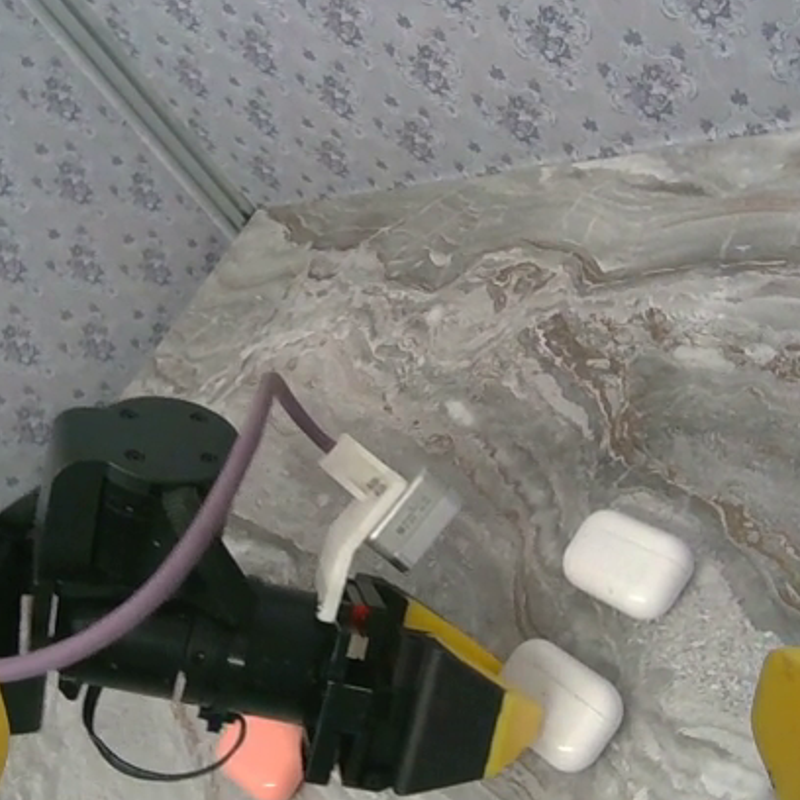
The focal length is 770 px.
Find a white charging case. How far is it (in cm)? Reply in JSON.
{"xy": [579, 700], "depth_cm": 33.9}
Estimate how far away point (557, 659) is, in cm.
35.7
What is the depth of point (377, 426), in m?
0.559
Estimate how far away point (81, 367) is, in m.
0.851
